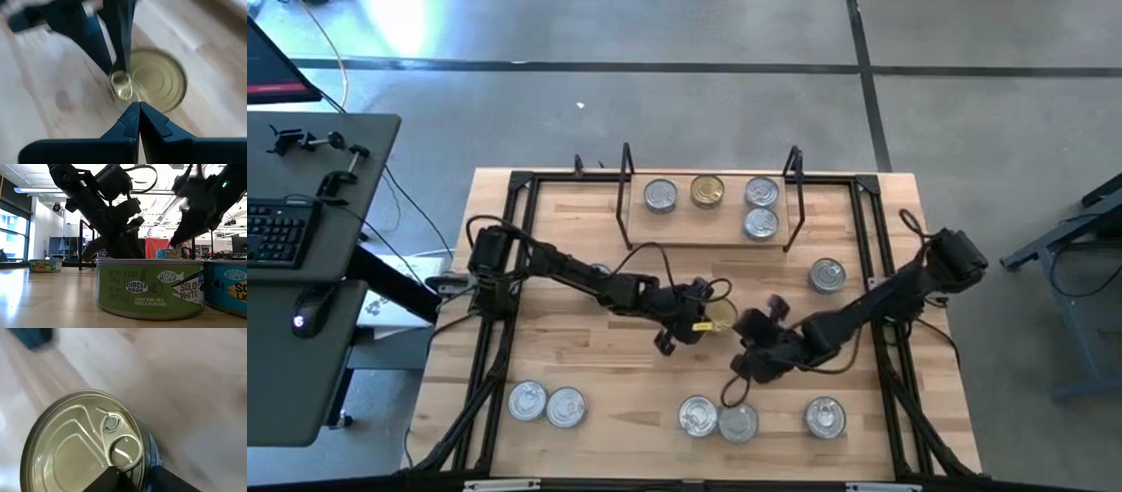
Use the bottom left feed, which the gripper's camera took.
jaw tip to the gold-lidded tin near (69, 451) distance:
4.2 centimeters
